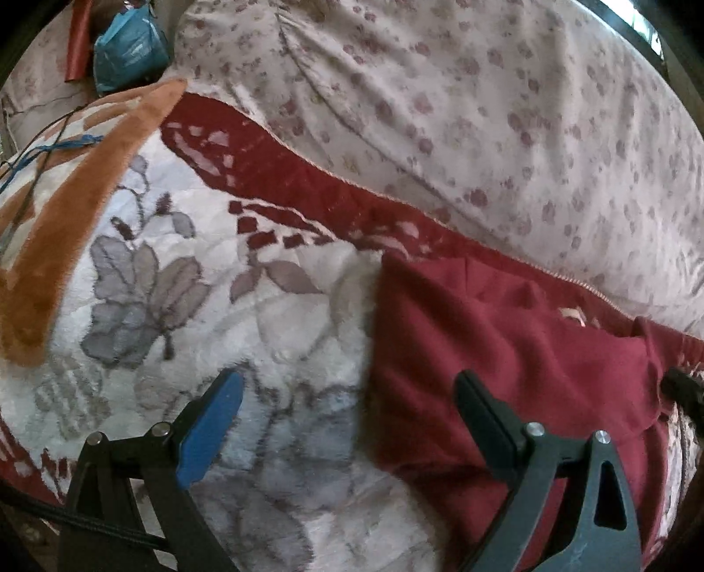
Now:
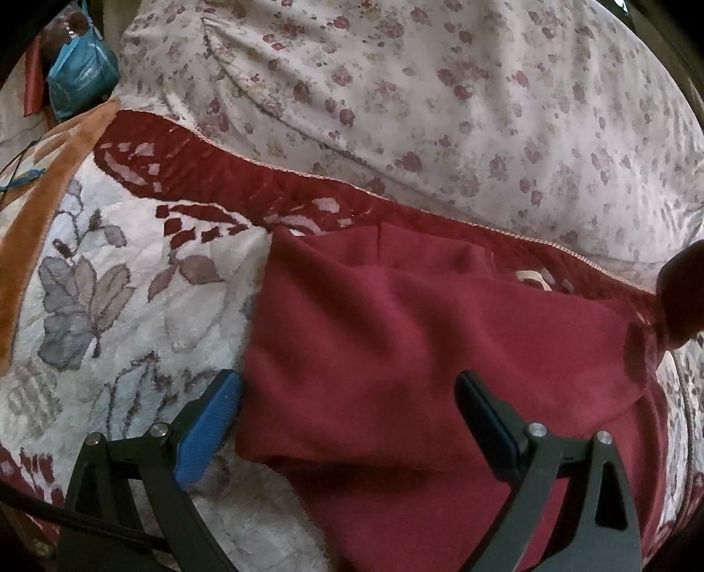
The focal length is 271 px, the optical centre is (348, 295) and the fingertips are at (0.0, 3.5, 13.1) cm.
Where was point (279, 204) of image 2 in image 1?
[360, 220]
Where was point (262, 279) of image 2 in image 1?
[374, 297]
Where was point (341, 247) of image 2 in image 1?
[440, 276]
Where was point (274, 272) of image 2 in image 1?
[397, 294]
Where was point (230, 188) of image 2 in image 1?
[308, 195]
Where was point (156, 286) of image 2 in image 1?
[239, 288]
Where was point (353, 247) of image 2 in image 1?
[449, 276]
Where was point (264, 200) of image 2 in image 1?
[345, 214]
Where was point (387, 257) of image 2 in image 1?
[472, 288]
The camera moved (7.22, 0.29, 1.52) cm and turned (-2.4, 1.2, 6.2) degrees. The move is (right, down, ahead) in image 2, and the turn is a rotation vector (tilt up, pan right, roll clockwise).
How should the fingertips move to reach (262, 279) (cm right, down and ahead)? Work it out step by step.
Match in image 1: (374, 297)
Lens distortion: small
Corrected for the turn = (374, 297) rotated by (2.4, -1.2, -6.2) degrees = (368, 283)
Parallax in x = 368 - 262 = 106 px
Pixels from centre = 368 - 348 = 20 px
Depth = (focal length * move right - pixels from centre * move ahead) / parallax = (271 * 7.22 - 20 * 1.52) / 106 = (1956.62 - 30.4) / 106 = 1926.22 / 106 = 18.2 cm
Right of the camera ~ -6.0 cm
Down from the camera ~ -1.1 cm
From the fingertips = (right, down, depth) - fingertips = (-6.0, -1.1, 18.2) - (0.0, 3.5, 13.1) = (-6.0, -4.6, 5.1) cm
Between the fingers? no
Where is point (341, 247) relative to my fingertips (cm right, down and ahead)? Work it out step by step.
Match in image 1: (440, 276)
Lens distortion: small
Corrected for the turn = (440, 276) rotated by (2.4, -1.2, -6.2) degrees = (431, 255)
Parallax in x = 431 - 341 = 90 px
Pixels from centre = 431 - 348 = 83 px
Depth = (focal length * move right - pixels from centre * move ahead) / parallax = (271 * 7.22 - 83 * 1.52) / 90 = (1956.62 - 126.16) / 90 = 1830.46 / 90 = 20.3 cm
Right of the camera = (x - centre x) * depth / focal length = (341 - 348) * 20.3 / 271 = -0.5 cm
Down from the camera = (y - centre y) * depth / focal length = (247 - 295) * 20.3 / 271 = -3.6 cm
From the fingertips = (right, down, depth) - fingertips = (-0.5, -3.6, 20.3) - (0.0, 3.5, 13.1) = (-0.5, -7.1, 7.2) cm
Between the fingers? no
